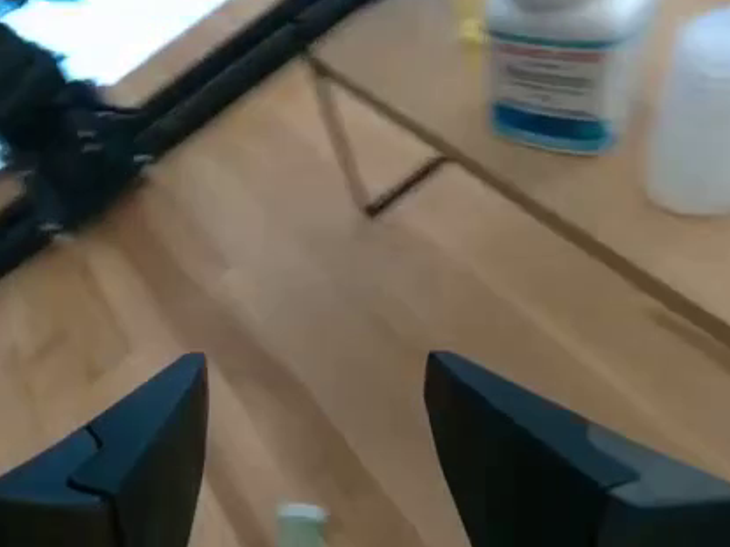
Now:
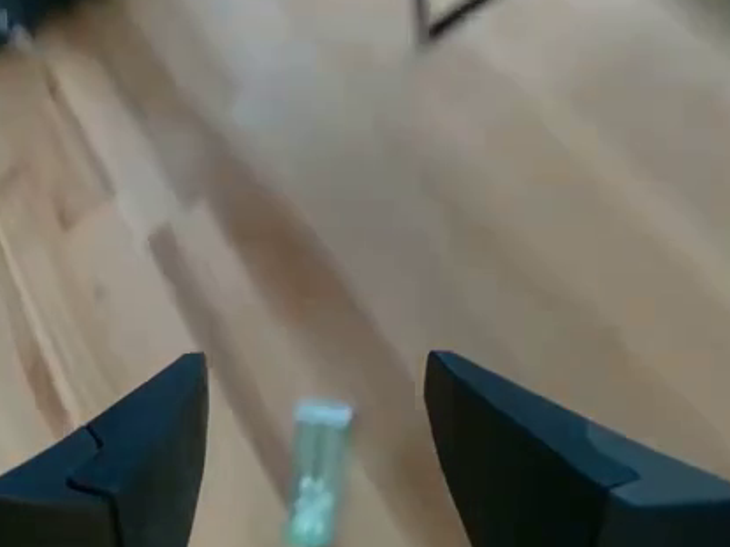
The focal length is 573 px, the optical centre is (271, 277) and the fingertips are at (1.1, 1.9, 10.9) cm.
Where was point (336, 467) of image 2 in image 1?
out of view
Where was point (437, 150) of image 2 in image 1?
[383, 299]
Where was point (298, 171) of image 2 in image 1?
[281, 324]
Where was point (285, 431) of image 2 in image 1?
[270, 532]
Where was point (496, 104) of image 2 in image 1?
[425, 262]
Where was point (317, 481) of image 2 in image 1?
out of view
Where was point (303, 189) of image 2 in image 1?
[283, 336]
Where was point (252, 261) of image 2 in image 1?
[243, 393]
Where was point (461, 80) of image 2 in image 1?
[398, 247]
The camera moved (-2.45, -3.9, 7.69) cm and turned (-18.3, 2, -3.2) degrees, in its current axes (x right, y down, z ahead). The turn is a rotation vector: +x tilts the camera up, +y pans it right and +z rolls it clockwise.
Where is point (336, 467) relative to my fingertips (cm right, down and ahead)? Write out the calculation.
Same point in image 1: out of view, so can't triangulate
Depth by eye ≈ 27.8 cm
Right of the camera = (x − centre x) × depth / focal length = (336 − 271) × 27.8 / 573 = 3.2 cm
Down from the camera = (y − centre y) × depth / focal length = (467 − 277) × 27.8 / 573 = 9.2 cm
From the fingertips = (right, down, depth) − fingertips = (3.2, 9.2, 27.8) − (1.1, 1.9, 10.9) = (2.1, 7.3, 16.9) cm
If I closed now, would that point be between the fingertips? no
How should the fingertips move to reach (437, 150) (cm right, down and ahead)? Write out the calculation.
Same point in image 1: (383, 299)
Lens distortion: small
Corrected for the turn = (383, 299) rotated by (18.3, -2, 3.2) degrees = (370, 118)
Disparity in x = 370 − 437 = -67 px
Pixels from centre = 370 − 271 = 99 px
Depth = (focal length × move right − pixels from centre × move ahead) / disparity = (573 × (-2.45) − 99 × 7.69) / (-67) = (-1403.85 − 761.31) / (-67) = -2165.16 / (-67) = 32.3 cm
Right of the camera = (x − centre x) × depth / focal length = (437 − 271) × 32.3 / 573 = 9.4 cm
Down from the camera = (y − centre y) × depth / focal length = (150 − 277) × 32.3 / 573 = -7.2 cm
From the fingertips = (right, down, depth) − fingertips = (9.4, -7.2, 32.3) − (1.1, 1.9, 10.9) = (8.3, -9.1, 21.4) cm
If I closed now, would that point be between the fingertips? no
